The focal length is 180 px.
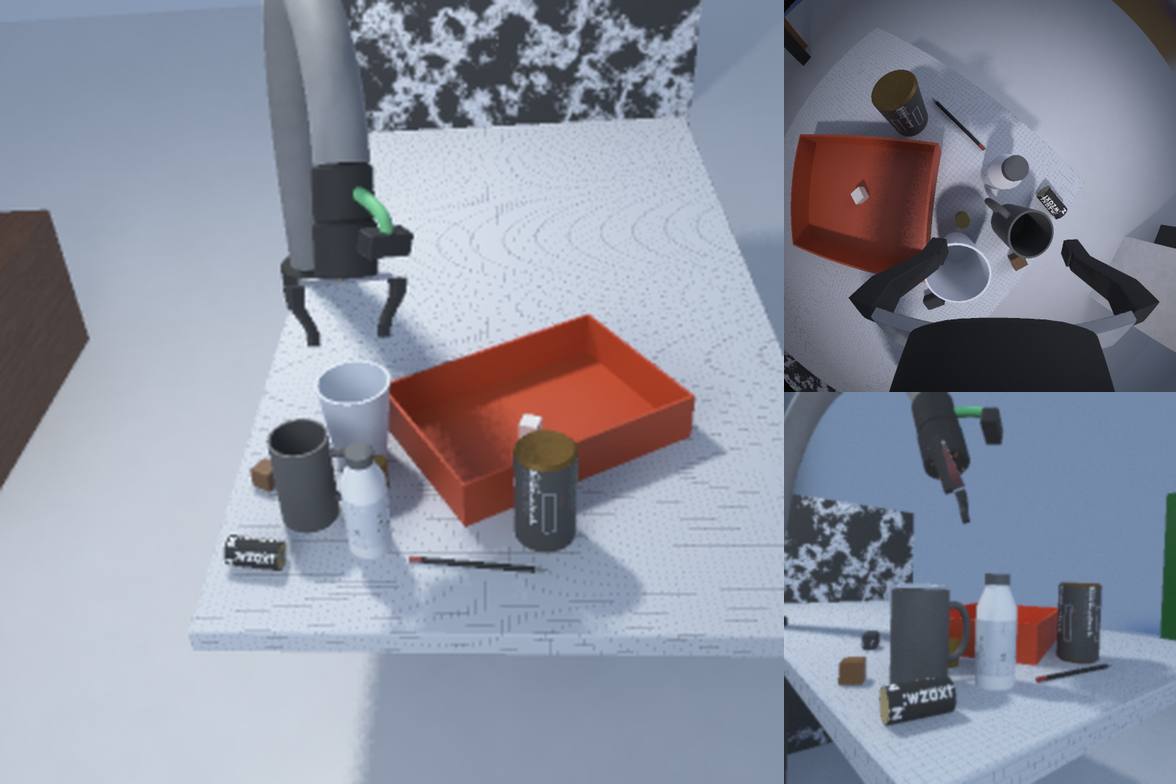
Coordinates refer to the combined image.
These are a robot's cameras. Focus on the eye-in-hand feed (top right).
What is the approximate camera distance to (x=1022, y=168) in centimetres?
19.8

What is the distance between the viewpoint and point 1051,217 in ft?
1.135

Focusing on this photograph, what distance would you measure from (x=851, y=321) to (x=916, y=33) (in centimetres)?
156.3

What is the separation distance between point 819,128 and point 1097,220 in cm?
146.8

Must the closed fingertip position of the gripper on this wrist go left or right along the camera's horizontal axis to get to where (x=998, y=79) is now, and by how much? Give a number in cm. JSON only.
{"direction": "right", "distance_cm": 7.7}

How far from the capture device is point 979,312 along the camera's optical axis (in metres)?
0.331

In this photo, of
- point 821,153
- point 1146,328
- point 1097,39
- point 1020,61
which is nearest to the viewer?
point 821,153

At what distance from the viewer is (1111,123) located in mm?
1057

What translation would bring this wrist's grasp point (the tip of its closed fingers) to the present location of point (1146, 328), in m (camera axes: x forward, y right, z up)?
(0.380, 0.921, -0.768)

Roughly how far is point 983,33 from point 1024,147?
1209 millimetres

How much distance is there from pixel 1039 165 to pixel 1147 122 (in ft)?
6.317

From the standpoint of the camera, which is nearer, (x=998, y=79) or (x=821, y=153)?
(x=821, y=153)

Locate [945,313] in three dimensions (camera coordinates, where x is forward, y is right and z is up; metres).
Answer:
(0.321, -0.084, -0.251)

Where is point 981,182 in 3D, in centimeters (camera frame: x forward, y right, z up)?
(32.5, 0.3, 2.4)

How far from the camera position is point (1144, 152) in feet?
3.705

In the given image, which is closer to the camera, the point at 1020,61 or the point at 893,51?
the point at 893,51

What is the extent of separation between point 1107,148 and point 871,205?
1.417m

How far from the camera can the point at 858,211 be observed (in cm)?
29.2

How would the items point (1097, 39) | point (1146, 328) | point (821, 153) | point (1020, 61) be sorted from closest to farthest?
point (821, 153), point (1146, 328), point (1020, 61), point (1097, 39)

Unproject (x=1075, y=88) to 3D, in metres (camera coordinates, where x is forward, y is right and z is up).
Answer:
(1.005, 0.674, 0.804)

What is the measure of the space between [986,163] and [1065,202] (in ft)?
0.616

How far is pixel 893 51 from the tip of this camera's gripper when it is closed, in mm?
466

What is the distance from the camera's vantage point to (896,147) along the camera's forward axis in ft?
0.946

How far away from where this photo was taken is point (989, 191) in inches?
12.89

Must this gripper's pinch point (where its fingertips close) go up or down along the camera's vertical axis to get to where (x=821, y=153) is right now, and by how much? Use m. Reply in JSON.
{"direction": "up", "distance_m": 0.123}

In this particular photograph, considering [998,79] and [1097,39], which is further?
[1097,39]

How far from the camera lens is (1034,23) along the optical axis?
948 mm
